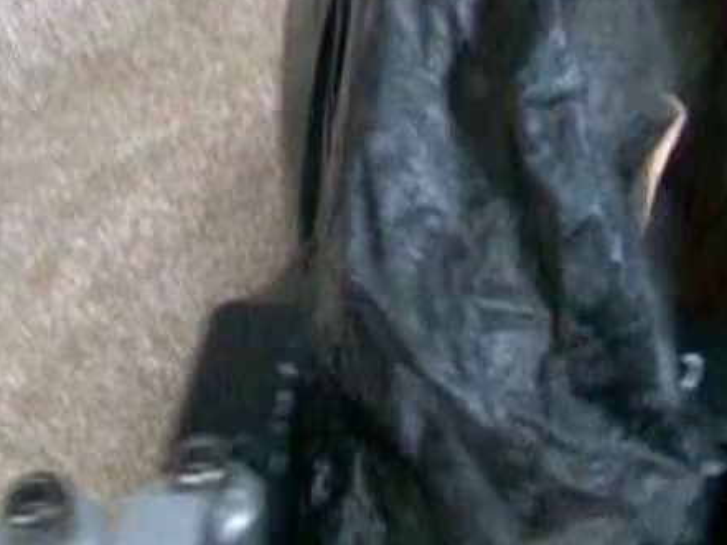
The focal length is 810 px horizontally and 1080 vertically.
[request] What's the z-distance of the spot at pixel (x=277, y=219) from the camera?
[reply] Roughly 0.365 m from the viewpoint.
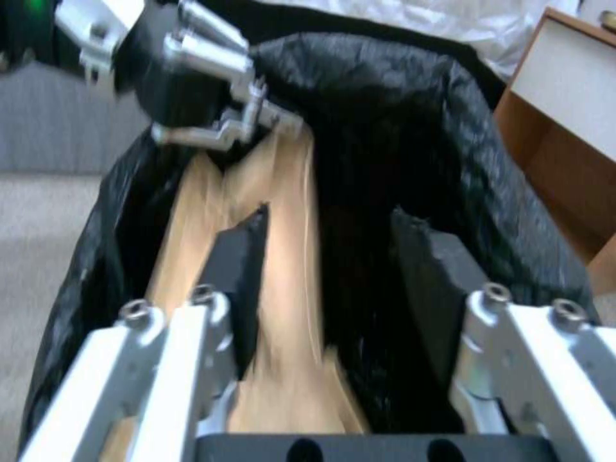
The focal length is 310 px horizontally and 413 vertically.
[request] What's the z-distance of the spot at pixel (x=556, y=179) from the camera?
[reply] Roughly 1.072 m from the viewpoint.
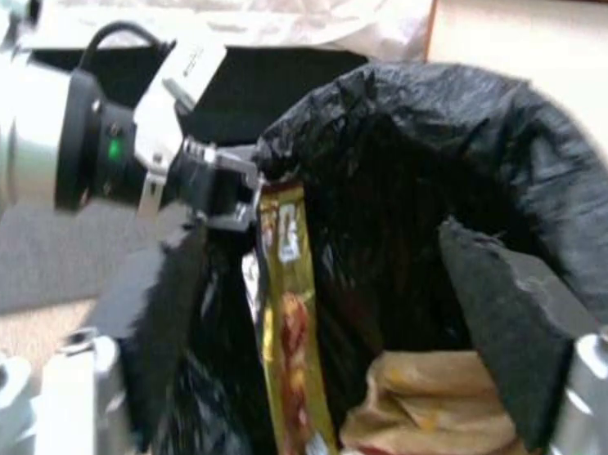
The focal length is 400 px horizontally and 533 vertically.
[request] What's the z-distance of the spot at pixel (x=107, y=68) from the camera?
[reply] Roughly 0.614 m from the viewpoint.
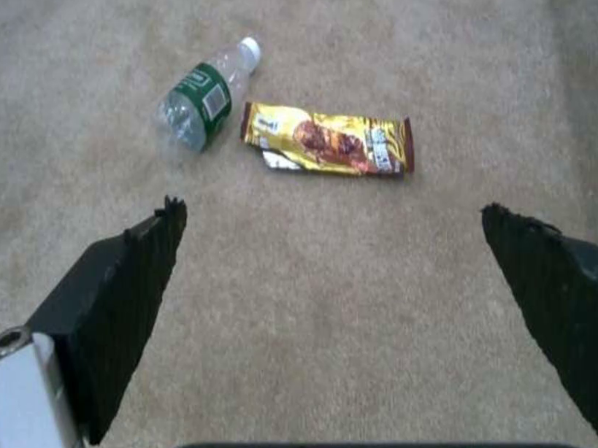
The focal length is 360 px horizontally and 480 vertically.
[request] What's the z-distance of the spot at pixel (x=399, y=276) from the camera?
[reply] Roughly 0.353 m from the viewpoint.
